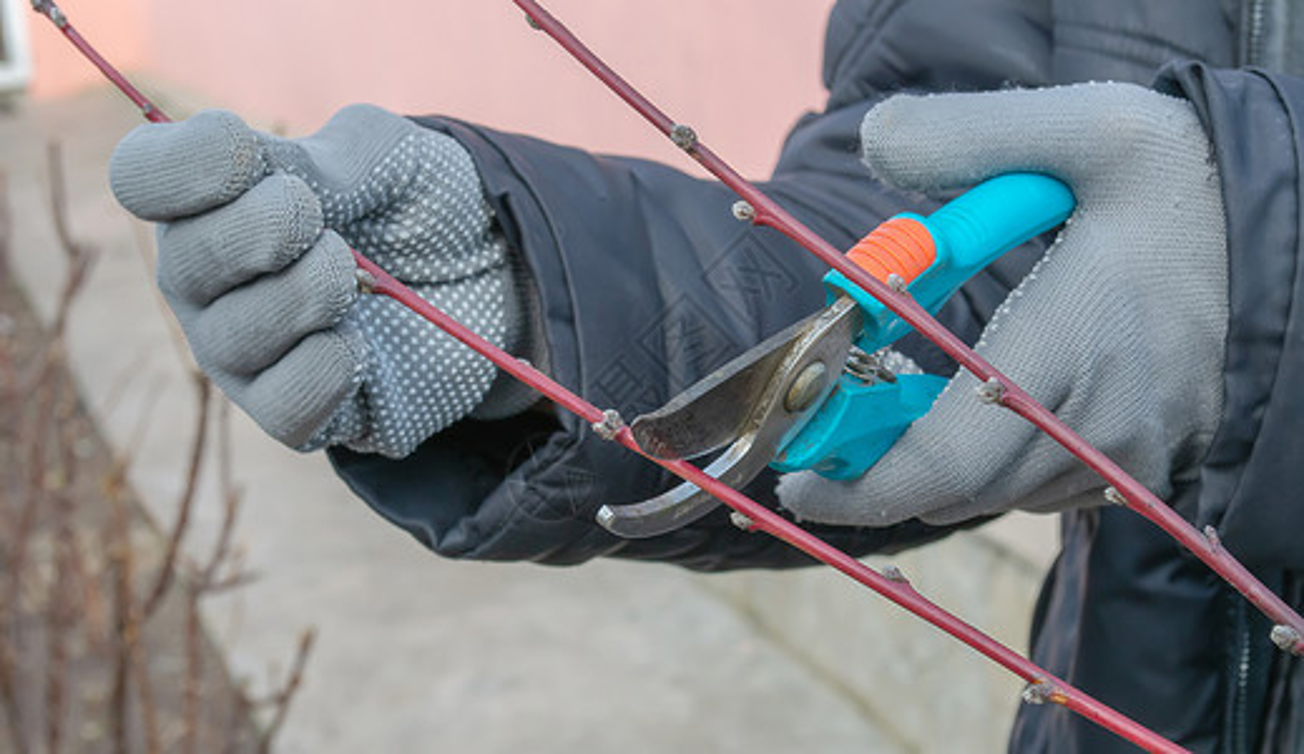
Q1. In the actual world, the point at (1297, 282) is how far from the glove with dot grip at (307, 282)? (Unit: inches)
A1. 10.3

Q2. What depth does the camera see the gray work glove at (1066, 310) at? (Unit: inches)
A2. 24.6

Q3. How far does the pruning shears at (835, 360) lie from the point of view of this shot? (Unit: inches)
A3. 23.3

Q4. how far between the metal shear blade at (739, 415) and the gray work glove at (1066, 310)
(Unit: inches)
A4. 4.1

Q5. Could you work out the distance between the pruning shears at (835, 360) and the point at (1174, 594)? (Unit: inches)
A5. 7.3

